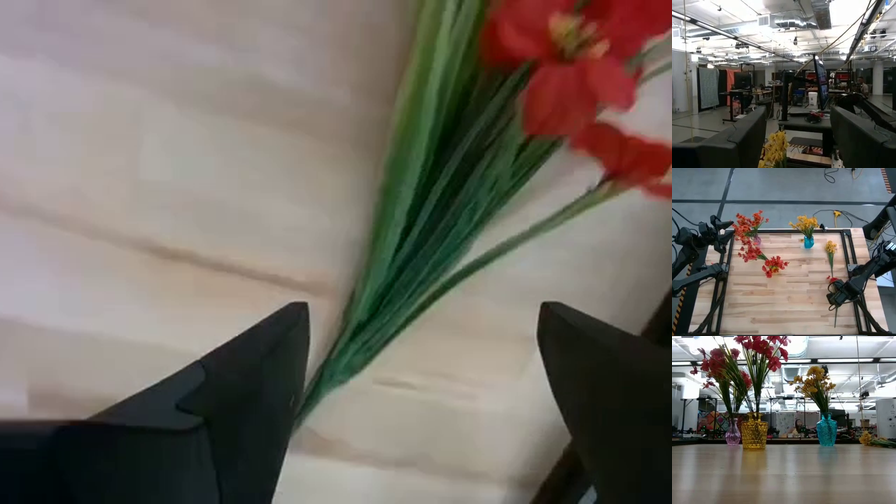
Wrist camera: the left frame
Prompt: what's the in-plane offset to the red flower at x=561, y=71 from the tool tip's line
In inches, please.
Response: right 1.1; up 2.3

Prompt: Robot self-check: advance 1.3 inches in gripper direction; still short of the red flower at x=561, y=71? Write 1 for yes and 0 for no.
Response: 0

